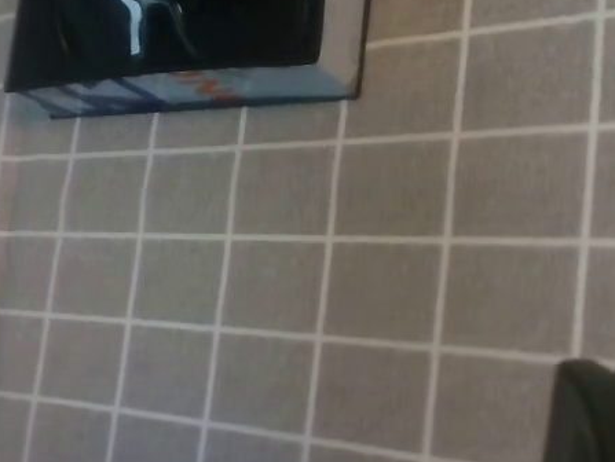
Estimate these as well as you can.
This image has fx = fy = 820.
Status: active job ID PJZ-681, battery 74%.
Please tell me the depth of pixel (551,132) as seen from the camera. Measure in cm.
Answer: The distance between the lens and pixel (551,132) is 30.0 centimetres.
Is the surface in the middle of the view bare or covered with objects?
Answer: The middle of the surface is bare.
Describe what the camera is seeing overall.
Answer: The camera looks down on a grey-brown surface with a grid of pale lines. A box-like object with a glossy black top and a bluish side with orange markings sits at the upper left, partly out of view. A dark, blurry shape, probably part of the gripper, shows at the lower right.
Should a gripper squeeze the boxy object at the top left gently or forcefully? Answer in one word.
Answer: Gently
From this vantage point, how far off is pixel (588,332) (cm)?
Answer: As far as I can tell, pixel (588,332) is 28.1 centimetres from the camera.
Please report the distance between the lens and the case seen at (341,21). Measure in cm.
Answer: The camera is separated from the case seen at (341,21) by 33.0 centimetres.
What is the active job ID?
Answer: PJZ-681
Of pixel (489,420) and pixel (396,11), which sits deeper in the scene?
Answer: In this photo, of pixel (489,420) and pixel (396,11), the more distant one is pixel (396,11).
